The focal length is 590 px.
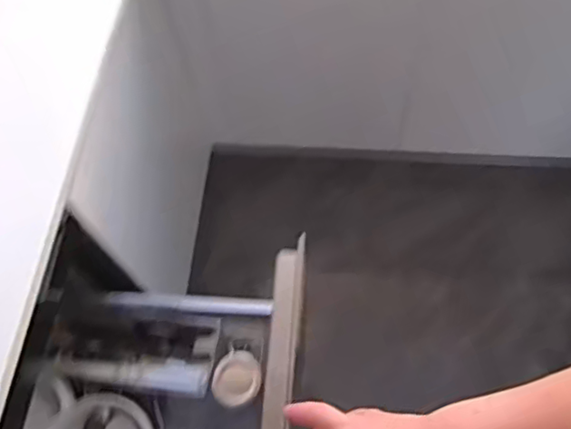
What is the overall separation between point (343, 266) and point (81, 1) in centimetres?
91.5

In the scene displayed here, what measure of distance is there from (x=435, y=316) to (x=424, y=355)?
3.91 inches

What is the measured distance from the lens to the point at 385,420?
48.5cm

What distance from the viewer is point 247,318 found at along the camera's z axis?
89.2 cm

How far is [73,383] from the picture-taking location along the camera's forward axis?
2.873ft

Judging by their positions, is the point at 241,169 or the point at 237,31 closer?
the point at 237,31

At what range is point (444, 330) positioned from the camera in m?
1.499

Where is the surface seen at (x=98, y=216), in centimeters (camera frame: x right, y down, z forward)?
(-24.8, -0.1, 82.5)

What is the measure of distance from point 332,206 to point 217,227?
0.936 ft

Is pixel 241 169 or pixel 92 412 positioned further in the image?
pixel 241 169

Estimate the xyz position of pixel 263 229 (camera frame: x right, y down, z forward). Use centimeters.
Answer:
(-4.7, 3.0, 144.0)

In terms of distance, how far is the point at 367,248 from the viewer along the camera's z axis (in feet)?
4.903

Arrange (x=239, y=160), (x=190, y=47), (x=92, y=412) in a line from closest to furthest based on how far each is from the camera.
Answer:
(x=92, y=412)
(x=190, y=47)
(x=239, y=160)

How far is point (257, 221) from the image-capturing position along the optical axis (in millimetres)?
1435

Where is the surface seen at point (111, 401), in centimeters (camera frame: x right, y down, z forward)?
(-23.0, 24.7, 85.2)

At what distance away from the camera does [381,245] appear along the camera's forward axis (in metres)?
1.496

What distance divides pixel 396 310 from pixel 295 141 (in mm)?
498

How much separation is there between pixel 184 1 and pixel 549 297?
43.98 inches

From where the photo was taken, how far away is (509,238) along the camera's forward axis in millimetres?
1471

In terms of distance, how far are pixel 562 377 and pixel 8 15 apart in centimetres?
74.6

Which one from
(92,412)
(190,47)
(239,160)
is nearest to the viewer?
(92,412)

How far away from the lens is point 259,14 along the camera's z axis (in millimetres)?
1156
